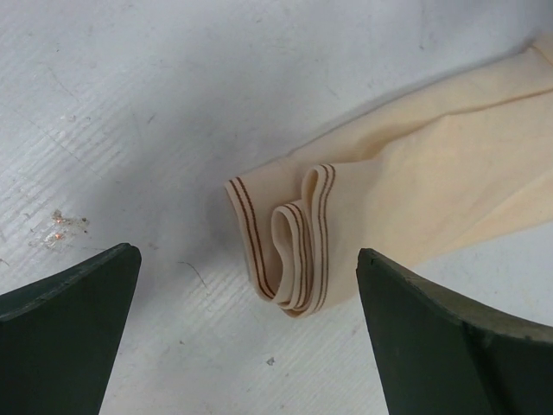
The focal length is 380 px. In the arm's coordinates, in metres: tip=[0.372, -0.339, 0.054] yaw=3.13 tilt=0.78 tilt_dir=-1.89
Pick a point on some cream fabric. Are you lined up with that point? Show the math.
Cream fabric: at (473, 162)
Where the gripper would land if it went straight down: (226, 233)
Offset right in the image ≈ 0.138 m
Offset up in the image ≈ 0.036 m
Image right, in the arm's axes = (cos(yaw), sin(yaw)) = (cos(3.13), sin(3.13)) = (-1.000, 0.012)
Image up, in the arm's axes = (-sin(yaw), cos(yaw)) = (-0.012, -1.000)
Move = offset right · image right + offset up · image up = 0.138 · (-1.000, 0.012) + 0.036 · (-0.012, -1.000) = (-0.138, -0.034) m
New position = tip + move = (0.372, -0.339) + (-0.138, -0.034) = (0.234, -0.373) m
Distance to move = √((-0.138)² + (-0.034)²) = 0.142 m
Lined up (within 0.02 m)? 0.142 ≥ 0.02, so no
